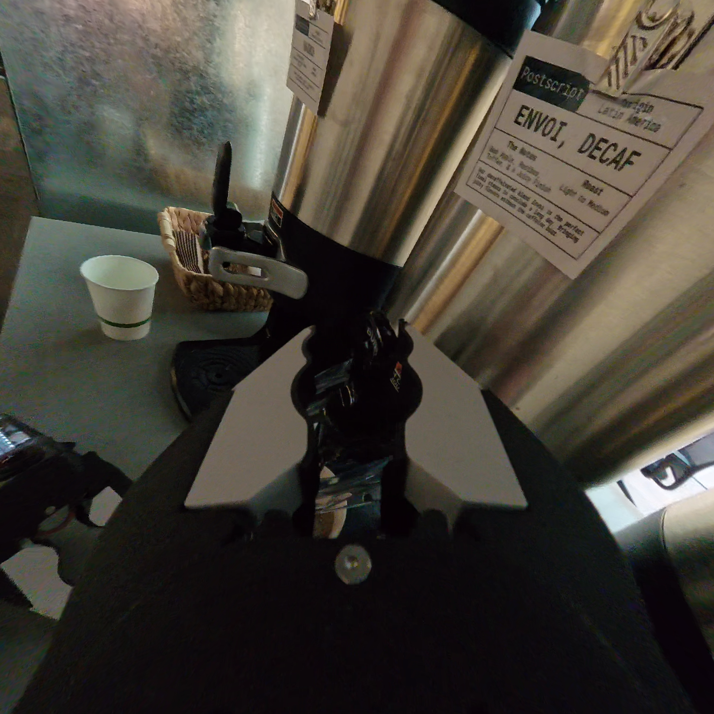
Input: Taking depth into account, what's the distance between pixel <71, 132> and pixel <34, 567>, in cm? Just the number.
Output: 78.6
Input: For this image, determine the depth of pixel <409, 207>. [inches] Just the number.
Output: 11.8
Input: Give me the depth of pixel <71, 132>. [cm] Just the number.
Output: 60.0
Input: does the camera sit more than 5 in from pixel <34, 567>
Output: yes
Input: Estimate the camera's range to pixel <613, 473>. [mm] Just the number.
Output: 179
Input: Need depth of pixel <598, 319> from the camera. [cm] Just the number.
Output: 13.1
